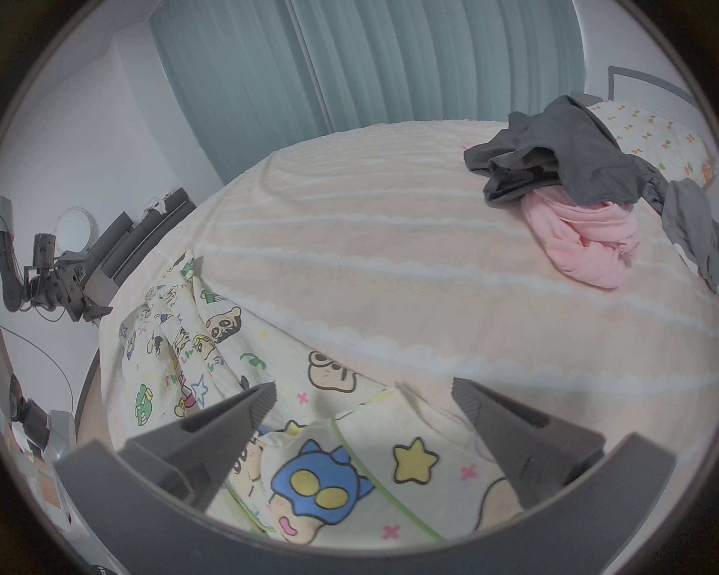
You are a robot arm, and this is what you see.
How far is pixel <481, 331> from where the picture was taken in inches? Depth: 4.6 inches.
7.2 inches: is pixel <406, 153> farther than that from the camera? yes
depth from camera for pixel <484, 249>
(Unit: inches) Close to 6.3 inches.
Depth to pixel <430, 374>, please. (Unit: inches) About 4.3 inches from the camera.
